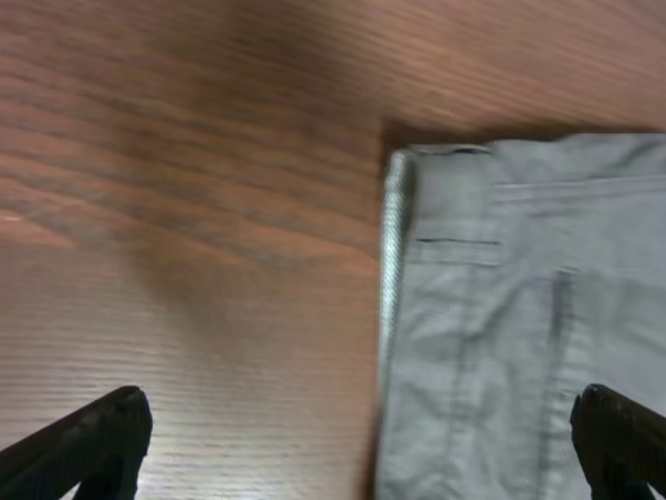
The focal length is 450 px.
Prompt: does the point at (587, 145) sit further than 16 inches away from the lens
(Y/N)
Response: N

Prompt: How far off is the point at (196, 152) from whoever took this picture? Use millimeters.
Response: 217 millimeters

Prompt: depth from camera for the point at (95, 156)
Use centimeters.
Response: 20.6 centimeters

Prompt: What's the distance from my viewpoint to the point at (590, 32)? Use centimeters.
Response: 28.9 centimeters

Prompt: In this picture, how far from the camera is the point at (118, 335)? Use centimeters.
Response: 20.6 centimeters

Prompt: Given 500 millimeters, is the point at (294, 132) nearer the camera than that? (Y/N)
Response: Y

